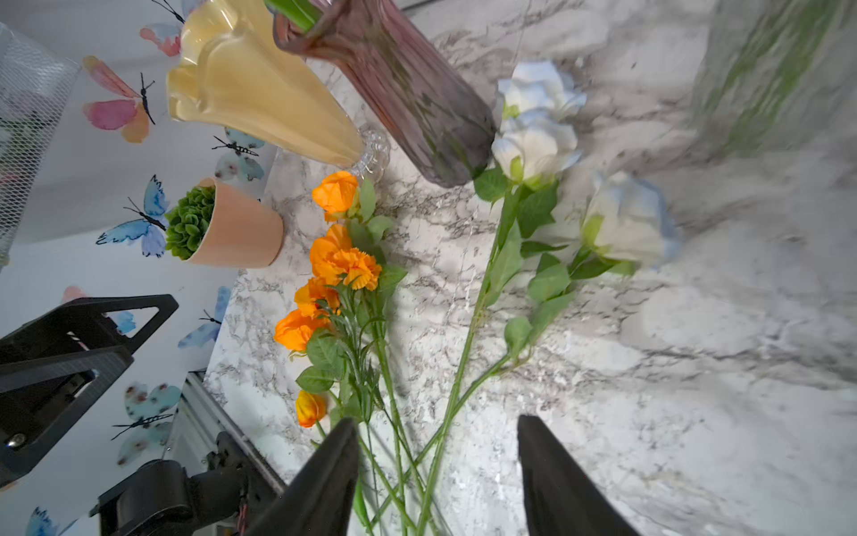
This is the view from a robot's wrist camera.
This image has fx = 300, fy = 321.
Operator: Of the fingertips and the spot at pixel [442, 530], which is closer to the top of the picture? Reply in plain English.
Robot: The fingertips are closer to the top edge than the spot at pixel [442, 530].
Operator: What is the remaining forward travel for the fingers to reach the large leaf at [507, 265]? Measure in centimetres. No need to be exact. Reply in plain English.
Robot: Along where the gripper points, the separation between its tips and the large leaf at [507, 265] is 17 cm.
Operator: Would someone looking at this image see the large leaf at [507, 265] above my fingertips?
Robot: Yes.
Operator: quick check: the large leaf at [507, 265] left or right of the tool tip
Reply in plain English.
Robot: From the hand's current position, the large leaf at [507, 265] is to the right.
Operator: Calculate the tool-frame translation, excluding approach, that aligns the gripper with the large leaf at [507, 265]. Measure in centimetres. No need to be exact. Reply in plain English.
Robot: In the gripper's own frame, pointing the fingers straight at the large leaf at [507, 265] calls for a shift of 6 cm to the right and 3 cm down.
